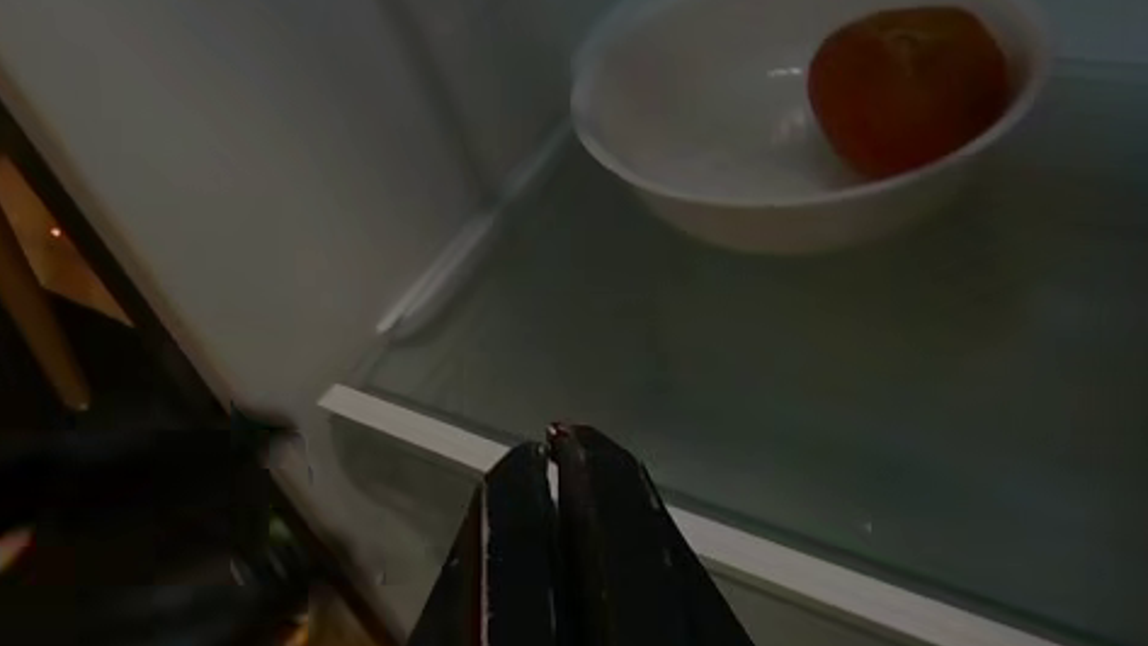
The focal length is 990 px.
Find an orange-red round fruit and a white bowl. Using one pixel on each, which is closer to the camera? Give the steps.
Orange-red round fruit: pixel (908, 83), depth ≈ 30.5 cm
White bowl: pixel (661, 105), depth ≈ 38.4 cm
Depths: 30.5 < 38.4
Closer to the camera: orange-red round fruit
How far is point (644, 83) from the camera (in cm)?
38.5
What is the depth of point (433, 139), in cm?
38.8
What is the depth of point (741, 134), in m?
0.374
